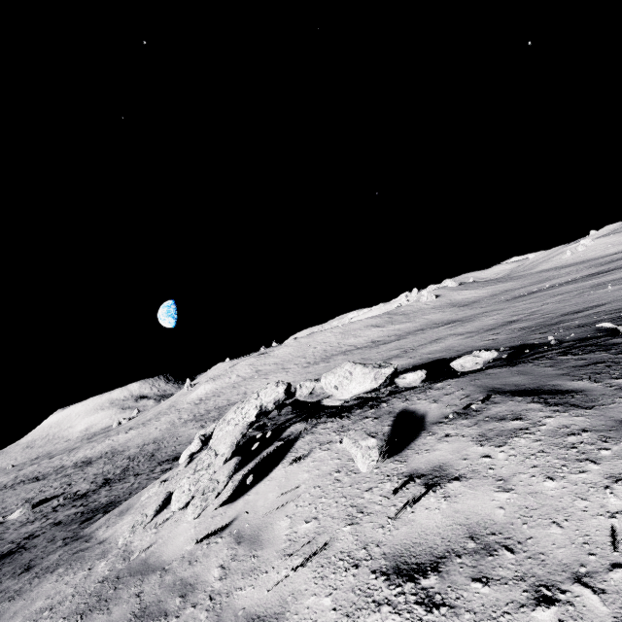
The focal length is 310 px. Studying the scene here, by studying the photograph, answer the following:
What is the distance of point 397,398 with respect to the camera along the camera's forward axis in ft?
19.2

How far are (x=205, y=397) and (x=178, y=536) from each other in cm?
6972

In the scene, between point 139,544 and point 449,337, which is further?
point 449,337

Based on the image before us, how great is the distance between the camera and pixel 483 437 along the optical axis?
3.54 meters

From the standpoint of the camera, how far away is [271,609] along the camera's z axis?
2.65 m

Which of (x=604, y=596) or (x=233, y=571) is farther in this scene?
(x=233, y=571)

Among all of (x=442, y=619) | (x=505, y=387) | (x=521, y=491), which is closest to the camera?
(x=442, y=619)

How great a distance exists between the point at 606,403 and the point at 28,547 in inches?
629

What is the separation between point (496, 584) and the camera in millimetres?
2023

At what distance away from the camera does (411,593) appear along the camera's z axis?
87.7 inches

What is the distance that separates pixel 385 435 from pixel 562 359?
10.9ft

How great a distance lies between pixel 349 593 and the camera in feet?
8.06

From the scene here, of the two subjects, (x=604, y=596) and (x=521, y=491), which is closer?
(x=604, y=596)

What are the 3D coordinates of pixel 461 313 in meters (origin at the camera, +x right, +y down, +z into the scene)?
(29.23, 0.47, 60.53)

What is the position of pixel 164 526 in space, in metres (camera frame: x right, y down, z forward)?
(-2.47, 3.64, 5.26)

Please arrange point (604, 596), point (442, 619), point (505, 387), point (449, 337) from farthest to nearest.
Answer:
point (449, 337)
point (505, 387)
point (442, 619)
point (604, 596)

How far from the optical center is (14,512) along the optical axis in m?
29.4

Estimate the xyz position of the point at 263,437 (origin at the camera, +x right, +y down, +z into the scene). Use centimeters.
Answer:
(-111, 300, 735)

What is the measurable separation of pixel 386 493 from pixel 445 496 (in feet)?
2.22

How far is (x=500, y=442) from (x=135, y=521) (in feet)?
21.0

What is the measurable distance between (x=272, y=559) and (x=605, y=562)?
9.15 feet

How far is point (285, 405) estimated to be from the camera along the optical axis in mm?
13586

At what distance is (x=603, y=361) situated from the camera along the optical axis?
4629 millimetres
